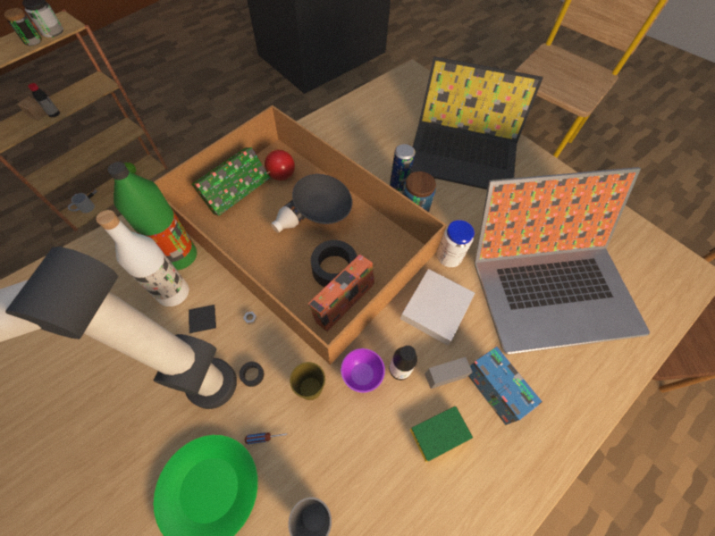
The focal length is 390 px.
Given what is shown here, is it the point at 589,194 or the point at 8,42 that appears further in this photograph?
the point at 8,42

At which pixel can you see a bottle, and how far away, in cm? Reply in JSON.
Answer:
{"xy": [403, 363], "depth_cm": 76.2}

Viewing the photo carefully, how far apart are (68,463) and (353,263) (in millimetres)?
686

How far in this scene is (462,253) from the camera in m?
0.93

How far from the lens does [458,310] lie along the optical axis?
897mm

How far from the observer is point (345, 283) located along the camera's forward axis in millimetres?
853

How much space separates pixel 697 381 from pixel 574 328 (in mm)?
1071

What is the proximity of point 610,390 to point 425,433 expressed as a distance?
0.43m

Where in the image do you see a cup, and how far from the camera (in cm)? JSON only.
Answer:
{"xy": [310, 518], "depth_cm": 71.7}

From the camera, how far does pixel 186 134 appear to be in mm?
2356

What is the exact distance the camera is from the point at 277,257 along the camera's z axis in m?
0.98

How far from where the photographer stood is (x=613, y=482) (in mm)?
1516

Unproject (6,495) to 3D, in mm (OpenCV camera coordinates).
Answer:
(-653, 424, 723)

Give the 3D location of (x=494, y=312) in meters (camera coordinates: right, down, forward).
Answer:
(0.325, 0.105, 0.921)

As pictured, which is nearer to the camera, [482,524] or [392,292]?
[482,524]

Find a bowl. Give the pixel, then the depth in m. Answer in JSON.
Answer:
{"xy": [322, 198], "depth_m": 1.014}

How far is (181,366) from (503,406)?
608mm

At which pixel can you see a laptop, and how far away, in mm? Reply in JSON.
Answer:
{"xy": [472, 121], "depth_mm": 1190}

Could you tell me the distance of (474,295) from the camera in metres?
0.95

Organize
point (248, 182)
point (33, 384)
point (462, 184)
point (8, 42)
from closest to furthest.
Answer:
point (33, 384), point (248, 182), point (462, 184), point (8, 42)

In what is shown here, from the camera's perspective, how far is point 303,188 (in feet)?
3.27
